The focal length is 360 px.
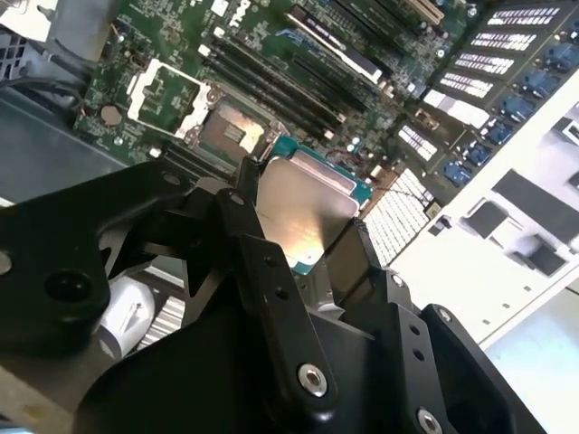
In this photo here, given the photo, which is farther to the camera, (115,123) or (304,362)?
(115,123)

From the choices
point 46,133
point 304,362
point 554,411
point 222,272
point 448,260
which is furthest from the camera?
point 554,411

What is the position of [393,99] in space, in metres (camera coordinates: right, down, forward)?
(0.108, -0.120, 0.367)

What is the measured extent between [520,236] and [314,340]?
50.9 cm

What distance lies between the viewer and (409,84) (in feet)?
1.185

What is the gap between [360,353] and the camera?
0.272 feet

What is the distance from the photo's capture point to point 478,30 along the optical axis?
333mm

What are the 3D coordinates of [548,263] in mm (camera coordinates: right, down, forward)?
(345, 63, 470)

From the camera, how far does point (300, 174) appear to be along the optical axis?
136 millimetres

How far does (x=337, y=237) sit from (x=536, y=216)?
0.318 m

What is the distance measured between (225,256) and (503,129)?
0.833 feet

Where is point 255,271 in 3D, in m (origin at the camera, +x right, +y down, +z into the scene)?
(-0.007, 0.012, 0.080)

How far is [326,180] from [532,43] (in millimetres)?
230

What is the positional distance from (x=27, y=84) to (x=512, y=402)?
45.9 cm

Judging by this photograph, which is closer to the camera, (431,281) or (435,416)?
(435,416)

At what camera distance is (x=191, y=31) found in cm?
33.2

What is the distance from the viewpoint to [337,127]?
1.205ft

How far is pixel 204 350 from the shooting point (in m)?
0.068

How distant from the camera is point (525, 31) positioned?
0.890 ft

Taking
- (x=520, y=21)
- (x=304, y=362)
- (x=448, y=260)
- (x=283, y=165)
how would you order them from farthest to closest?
(x=448, y=260), (x=520, y=21), (x=283, y=165), (x=304, y=362)

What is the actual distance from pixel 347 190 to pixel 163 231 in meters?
0.073

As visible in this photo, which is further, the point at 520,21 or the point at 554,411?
the point at 554,411

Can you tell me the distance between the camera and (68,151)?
0.374 metres
